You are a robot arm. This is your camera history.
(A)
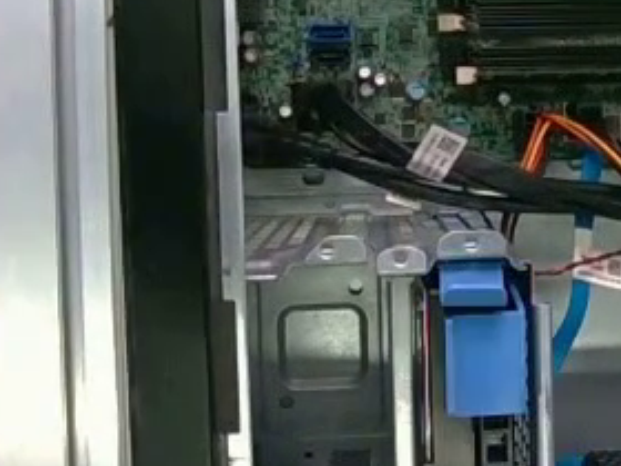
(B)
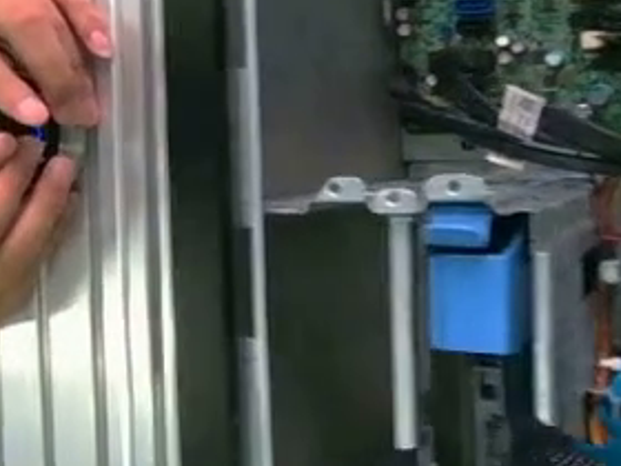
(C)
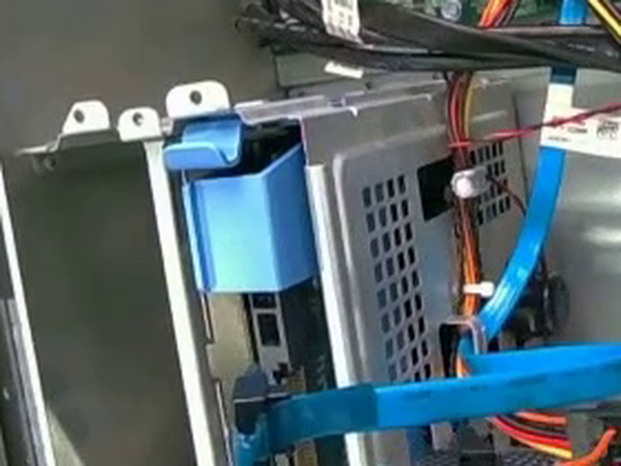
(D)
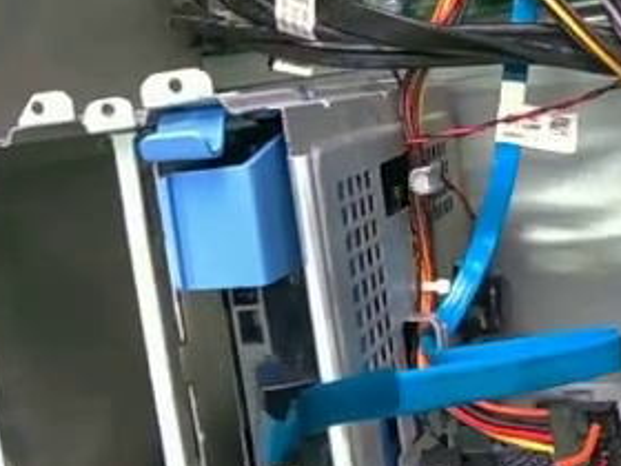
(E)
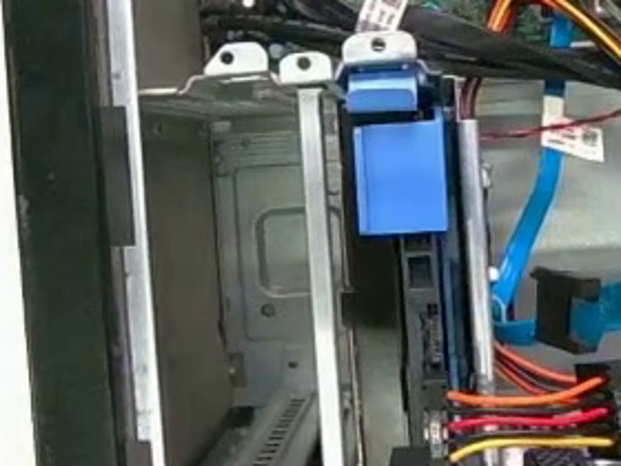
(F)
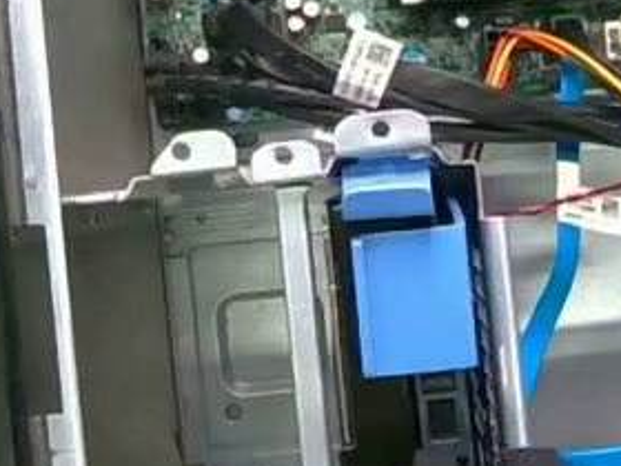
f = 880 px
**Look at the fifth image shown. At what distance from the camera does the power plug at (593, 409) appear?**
about 21.7 cm

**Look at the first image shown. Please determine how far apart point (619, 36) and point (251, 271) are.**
about 19.6 cm

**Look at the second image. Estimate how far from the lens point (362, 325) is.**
about 36.4 cm

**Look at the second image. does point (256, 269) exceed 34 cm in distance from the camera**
no

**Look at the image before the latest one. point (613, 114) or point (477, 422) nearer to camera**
point (477, 422)

